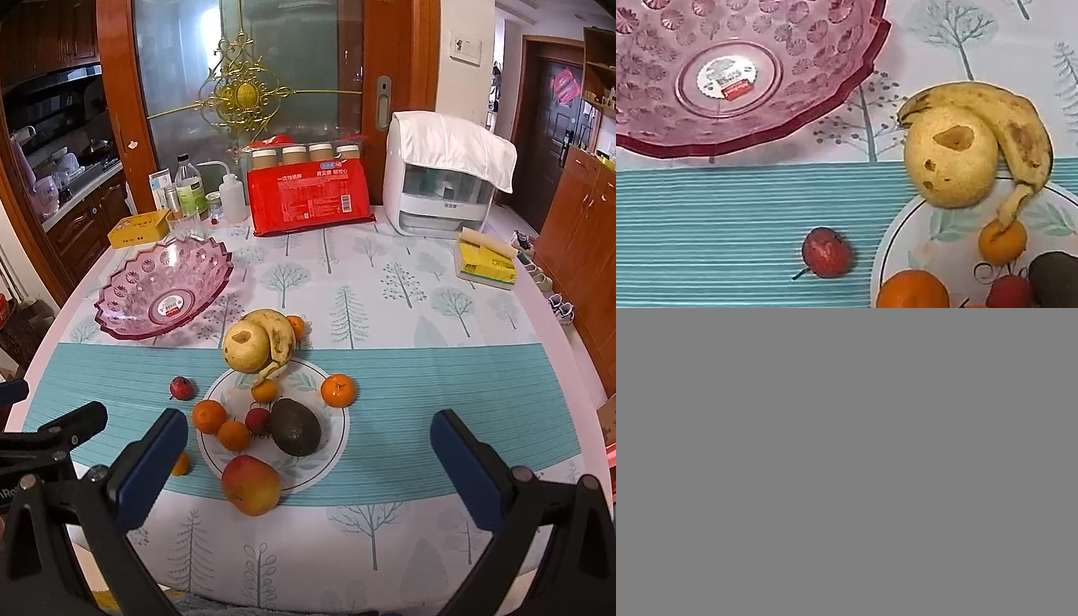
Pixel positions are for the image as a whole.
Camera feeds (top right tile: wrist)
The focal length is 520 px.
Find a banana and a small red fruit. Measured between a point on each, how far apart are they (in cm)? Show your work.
Banana: at (1021, 131), depth ≈ 34.9 cm
Small red fruit: at (827, 251), depth ≈ 33.0 cm
Gap across the image ≈ 15.7 cm
Depth gap = 34.9 - 33.0 = 1.9 cm
Straight-line distance = sqrt(gap across the image^2 + depth gap^2) = sqrt(15.7^2 + 1.9^2) = 15.8 cm
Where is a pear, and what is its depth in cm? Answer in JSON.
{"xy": [949, 162], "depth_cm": 34.0}
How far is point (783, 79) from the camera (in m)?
0.44
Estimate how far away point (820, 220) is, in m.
0.38
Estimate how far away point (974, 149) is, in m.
0.34
